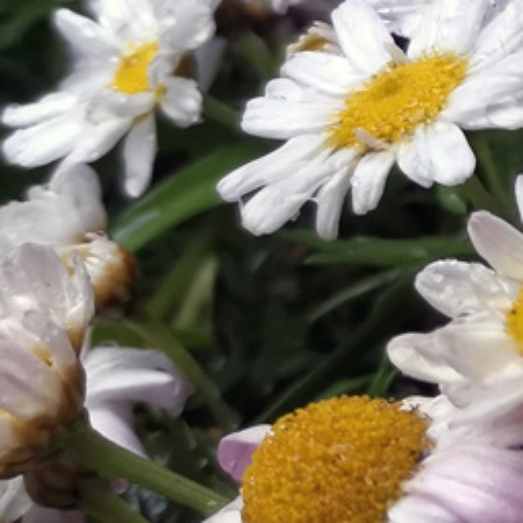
- Looking at this photo, what's the depth of the daisy in foreground near (x=392, y=101), in m?
= 0.197
- Can you tell how far the pink-tinged petal near (x=497, y=497) is from the camera, in m?
= 0.166
- Depth estimate for the green stem near (x=136, y=470), please. [m]
= 0.184
- Need to know the nearer one: the point at (x=270, y=120) or the point at (x=386, y=291).
= point at (x=270, y=120)
- Compute the norm of the vector from the pink-tinged petal near (x=497, y=497) to the green stem near (x=136, y=470). [m]
= 0.034
- how far away is the yellow pollen disc near (x=398, y=101) from the camera in this shot
[m]
= 0.196
- How far into the scene is the point at (x=305, y=161), counting from the camera, in m?
= 0.195
- Estimate how far from the lens the point at (x=404, y=17) is. [m]
= 0.206
